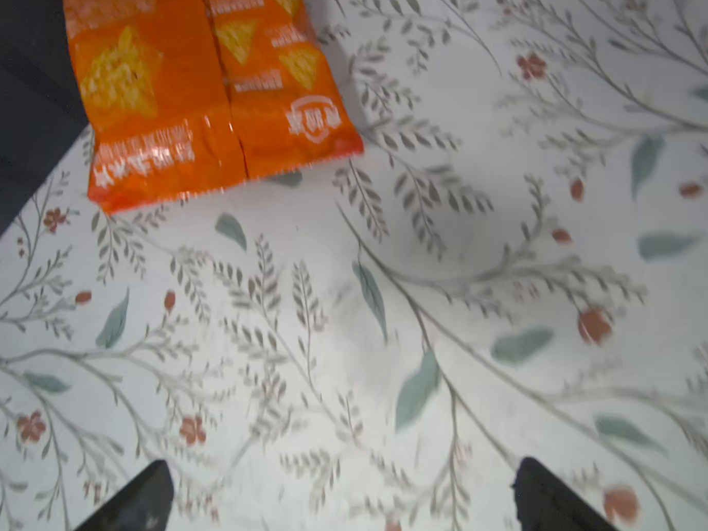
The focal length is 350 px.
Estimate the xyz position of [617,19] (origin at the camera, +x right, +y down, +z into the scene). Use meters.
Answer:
(0.137, -0.119, 0.191)

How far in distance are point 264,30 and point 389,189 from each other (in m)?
0.092

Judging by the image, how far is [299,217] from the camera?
18.5 cm

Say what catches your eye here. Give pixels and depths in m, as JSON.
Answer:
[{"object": "small orange packet", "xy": [211, 90], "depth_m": 0.158}]

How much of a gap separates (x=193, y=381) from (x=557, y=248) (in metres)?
0.193

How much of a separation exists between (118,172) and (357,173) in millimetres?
114

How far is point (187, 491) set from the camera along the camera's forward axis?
0.165 metres

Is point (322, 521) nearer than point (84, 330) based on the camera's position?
Yes

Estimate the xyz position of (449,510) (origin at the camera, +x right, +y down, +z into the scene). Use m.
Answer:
(0.044, 0.106, 0.157)

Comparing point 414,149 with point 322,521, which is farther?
point 414,149

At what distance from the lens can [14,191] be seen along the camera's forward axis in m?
0.231

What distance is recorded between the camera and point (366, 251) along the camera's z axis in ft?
0.588

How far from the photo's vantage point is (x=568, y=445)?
0.158 meters

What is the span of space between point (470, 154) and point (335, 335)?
112mm

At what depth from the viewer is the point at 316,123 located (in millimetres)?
169

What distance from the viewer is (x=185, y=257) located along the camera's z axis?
18.5cm

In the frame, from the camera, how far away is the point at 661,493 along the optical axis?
0.502 ft
